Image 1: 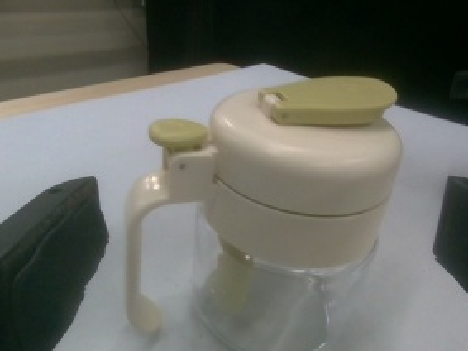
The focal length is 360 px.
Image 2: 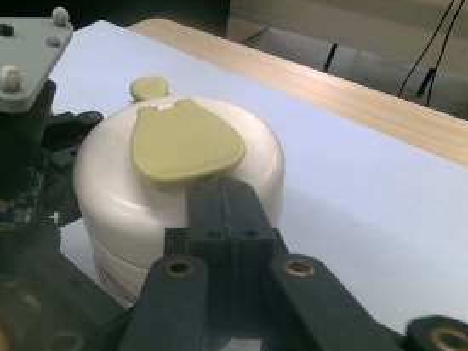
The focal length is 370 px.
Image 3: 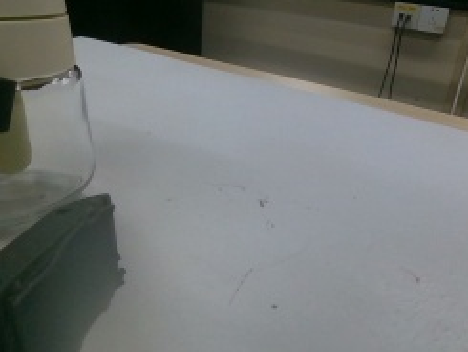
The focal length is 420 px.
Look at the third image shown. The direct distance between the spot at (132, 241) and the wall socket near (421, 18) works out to 137 centimetres.
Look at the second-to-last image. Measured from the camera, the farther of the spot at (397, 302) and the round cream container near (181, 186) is the spot at (397, 302).
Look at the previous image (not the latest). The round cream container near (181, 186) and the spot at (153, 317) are 5 centimetres apart.
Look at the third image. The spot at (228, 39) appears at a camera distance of 174 centimetres.
